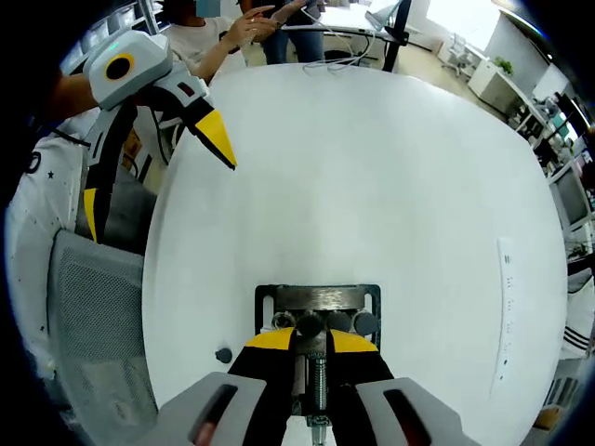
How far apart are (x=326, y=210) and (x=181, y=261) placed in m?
0.196

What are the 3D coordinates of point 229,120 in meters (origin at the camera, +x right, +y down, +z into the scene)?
(-0.136, -0.203, 0.284)

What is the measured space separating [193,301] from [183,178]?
0.595ft

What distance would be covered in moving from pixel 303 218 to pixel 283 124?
168 millimetres

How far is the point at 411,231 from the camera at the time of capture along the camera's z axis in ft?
0.748

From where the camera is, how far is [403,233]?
0.746 ft

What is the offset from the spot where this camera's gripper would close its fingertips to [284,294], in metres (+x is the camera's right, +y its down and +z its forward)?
(-0.024, -0.011, 0.040)

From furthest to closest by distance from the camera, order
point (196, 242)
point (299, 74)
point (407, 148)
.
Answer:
point (299, 74) > point (407, 148) > point (196, 242)

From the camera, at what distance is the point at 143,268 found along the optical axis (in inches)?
8.62

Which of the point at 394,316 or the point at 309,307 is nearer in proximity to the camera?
the point at 309,307

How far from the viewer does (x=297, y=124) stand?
27.6 cm

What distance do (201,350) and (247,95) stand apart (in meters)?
0.436

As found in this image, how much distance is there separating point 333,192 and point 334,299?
13.4cm

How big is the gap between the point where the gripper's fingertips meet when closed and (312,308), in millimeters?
36

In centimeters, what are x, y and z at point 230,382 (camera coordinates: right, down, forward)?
(-2.6, 4.9, 4.9)

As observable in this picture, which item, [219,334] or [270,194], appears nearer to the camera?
[219,334]

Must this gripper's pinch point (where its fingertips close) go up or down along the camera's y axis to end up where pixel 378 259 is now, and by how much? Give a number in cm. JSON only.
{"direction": "up", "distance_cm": 3.4}

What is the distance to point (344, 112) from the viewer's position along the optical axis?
0.286m

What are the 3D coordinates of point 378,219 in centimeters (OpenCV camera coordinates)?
(8.9, -2.0, 23.2)

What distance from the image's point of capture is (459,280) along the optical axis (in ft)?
0.688

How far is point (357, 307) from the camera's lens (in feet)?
0.531

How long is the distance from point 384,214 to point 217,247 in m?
0.211

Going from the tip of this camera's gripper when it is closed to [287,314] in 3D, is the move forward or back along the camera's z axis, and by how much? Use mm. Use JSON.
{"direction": "forward", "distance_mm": 32}

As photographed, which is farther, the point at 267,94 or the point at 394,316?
the point at 267,94

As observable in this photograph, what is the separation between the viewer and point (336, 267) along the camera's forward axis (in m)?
0.216

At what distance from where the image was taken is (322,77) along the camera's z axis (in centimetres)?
32.4

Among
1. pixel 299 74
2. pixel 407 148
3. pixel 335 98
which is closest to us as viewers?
pixel 407 148
